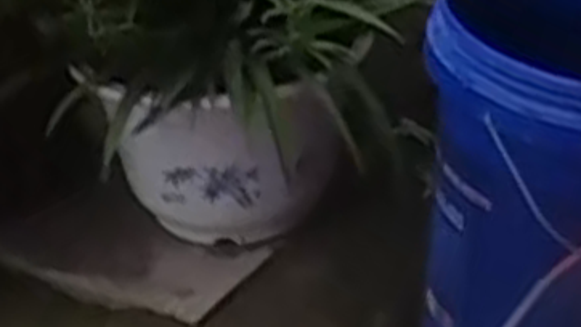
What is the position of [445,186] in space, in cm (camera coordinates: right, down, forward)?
(13.9, 2.1, 107.1)

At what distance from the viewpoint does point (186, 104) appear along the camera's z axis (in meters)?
1.168

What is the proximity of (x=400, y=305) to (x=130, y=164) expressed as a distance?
1.053ft

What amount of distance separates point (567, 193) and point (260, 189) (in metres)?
0.404

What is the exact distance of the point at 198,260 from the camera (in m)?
1.261

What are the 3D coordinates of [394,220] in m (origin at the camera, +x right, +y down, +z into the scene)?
(0.106, 0.058, 1.223)

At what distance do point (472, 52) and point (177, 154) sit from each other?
373mm

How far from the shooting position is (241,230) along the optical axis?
129.4 cm

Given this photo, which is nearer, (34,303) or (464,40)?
(464,40)

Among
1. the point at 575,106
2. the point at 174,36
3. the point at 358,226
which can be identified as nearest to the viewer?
the point at 575,106

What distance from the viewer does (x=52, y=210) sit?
1.304 metres

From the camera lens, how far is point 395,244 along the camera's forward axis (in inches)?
48.86

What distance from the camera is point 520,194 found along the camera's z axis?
0.959m

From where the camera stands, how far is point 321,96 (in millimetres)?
1181

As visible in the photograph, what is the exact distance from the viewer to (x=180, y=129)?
119.2 centimetres

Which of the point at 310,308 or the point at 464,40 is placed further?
the point at 310,308

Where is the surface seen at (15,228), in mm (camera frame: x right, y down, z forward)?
(-290, 69, 1310)

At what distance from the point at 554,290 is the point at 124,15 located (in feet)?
1.595

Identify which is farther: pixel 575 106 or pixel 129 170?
pixel 129 170

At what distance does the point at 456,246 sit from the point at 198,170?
0.304 metres

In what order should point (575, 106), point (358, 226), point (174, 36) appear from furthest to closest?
point (358, 226) → point (174, 36) → point (575, 106)

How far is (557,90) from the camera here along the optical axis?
91.9 cm

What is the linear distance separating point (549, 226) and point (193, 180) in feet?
1.400
